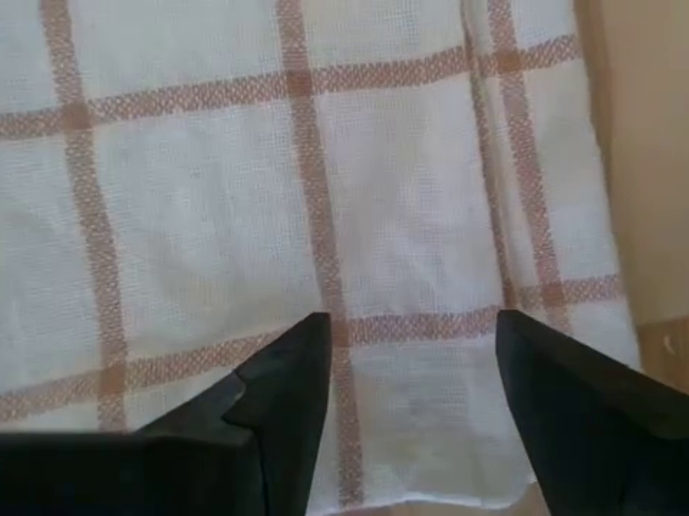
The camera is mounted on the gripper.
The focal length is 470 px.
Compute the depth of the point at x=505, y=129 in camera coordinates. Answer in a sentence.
It's 12 centimeters away.
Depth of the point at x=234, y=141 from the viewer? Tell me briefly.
Looks like 12 centimeters.
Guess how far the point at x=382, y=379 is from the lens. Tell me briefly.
Somewhere near 12 centimeters.
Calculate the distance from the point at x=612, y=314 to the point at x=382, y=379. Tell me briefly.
Estimated: 7 centimeters.
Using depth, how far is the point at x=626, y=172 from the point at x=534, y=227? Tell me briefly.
Best guess: 3 centimeters.
